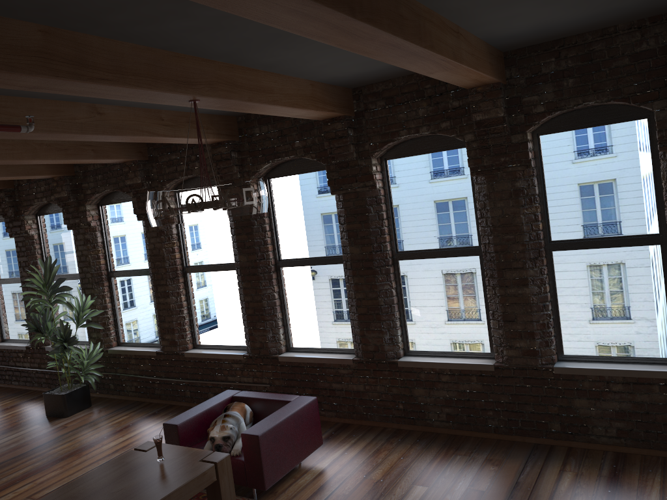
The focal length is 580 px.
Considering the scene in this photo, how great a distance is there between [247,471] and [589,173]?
12.1ft

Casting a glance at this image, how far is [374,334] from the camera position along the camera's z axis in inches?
228

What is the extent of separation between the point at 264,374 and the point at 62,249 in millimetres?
4056

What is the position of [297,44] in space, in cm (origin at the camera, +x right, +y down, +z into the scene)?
(-24, -118, 382)

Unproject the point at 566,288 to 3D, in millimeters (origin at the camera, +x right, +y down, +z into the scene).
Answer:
(2011, 565, 4982)

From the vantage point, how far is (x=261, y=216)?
6454 mm

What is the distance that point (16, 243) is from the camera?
348 inches

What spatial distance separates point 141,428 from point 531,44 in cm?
577

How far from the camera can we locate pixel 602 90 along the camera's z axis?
14.8ft

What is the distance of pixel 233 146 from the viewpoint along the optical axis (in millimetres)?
6300

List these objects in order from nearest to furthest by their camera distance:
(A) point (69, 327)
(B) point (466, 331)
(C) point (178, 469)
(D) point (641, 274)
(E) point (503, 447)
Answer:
(C) point (178, 469), (D) point (641, 274), (E) point (503, 447), (B) point (466, 331), (A) point (69, 327)

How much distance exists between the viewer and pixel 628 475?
4.34 m

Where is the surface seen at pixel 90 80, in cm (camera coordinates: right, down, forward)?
(-130, -77, 309)

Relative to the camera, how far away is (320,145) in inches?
230

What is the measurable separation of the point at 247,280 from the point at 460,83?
3329mm

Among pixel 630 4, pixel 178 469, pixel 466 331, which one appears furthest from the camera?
pixel 466 331

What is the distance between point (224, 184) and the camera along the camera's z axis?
11.8 feet

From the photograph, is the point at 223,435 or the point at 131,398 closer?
the point at 223,435

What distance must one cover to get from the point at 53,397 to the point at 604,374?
6.53 metres

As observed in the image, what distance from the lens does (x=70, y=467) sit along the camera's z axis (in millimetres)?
5811

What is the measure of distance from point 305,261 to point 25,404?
4994 mm

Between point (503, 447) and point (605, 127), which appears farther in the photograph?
point (503, 447)

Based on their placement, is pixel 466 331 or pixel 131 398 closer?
pixel 466 331
